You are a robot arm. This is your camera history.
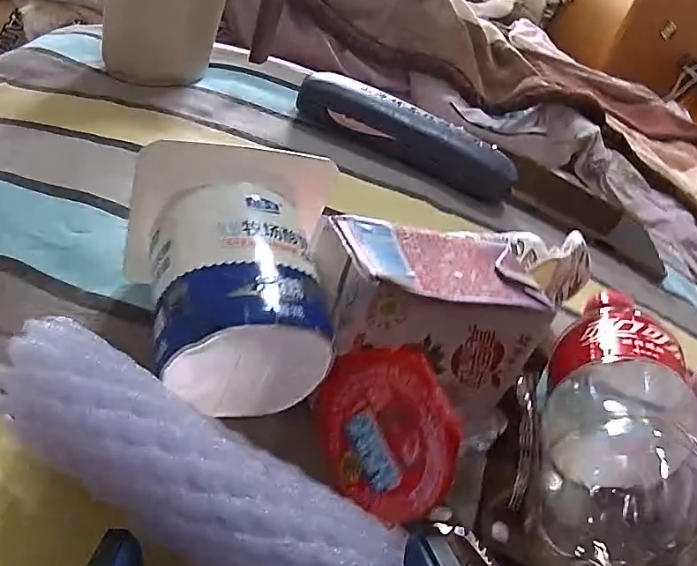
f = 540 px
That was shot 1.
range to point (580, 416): 14.4 centimetres.
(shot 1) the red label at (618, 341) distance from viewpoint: 17.0 centimetres.
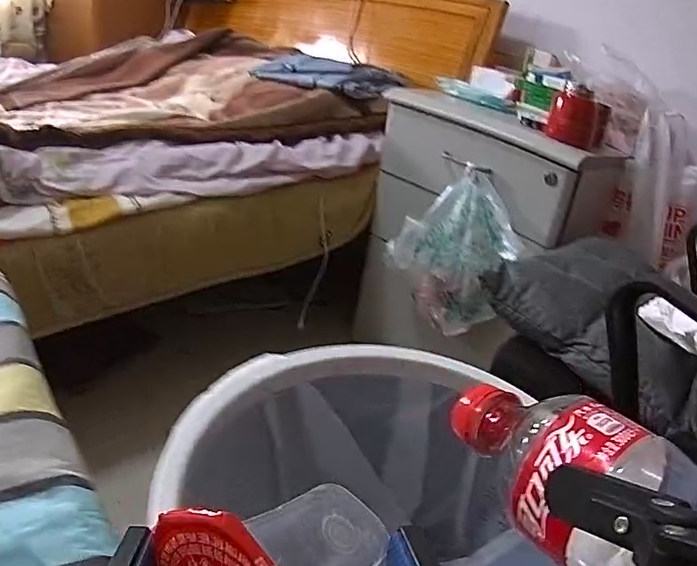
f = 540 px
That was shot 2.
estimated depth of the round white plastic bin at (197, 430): 24.9 centimetres.
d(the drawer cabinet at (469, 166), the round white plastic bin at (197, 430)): 74.1 centimetres.
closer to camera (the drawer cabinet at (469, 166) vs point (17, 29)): The drawer cabinet at (469, 166).
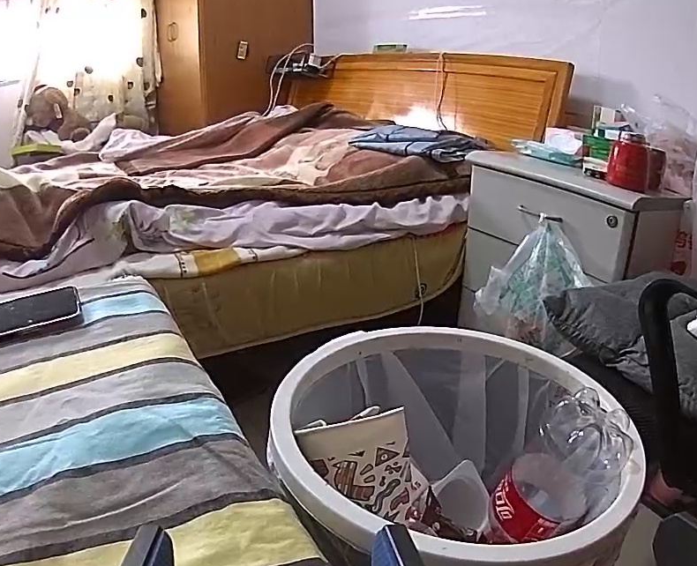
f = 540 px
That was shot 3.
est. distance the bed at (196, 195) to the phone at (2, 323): 67.4 centimetres.
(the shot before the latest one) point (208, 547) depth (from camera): 8.5 centimetres.
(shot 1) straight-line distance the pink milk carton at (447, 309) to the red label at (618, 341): 6.8 centimetres.
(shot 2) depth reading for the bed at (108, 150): 85.7 centimetres.
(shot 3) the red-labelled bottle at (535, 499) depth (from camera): 31.0 centimetres.
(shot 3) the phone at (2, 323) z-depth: 41.7 centimetres.
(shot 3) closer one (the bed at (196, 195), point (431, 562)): Point (431, 562).
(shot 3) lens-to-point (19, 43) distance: 228.0 centimetres.
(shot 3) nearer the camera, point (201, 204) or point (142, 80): Point (201, 204).
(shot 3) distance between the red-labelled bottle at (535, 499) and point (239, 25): 236.8 centimetres.
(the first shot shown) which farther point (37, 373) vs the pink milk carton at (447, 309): The pink milk carton at (447, 309).
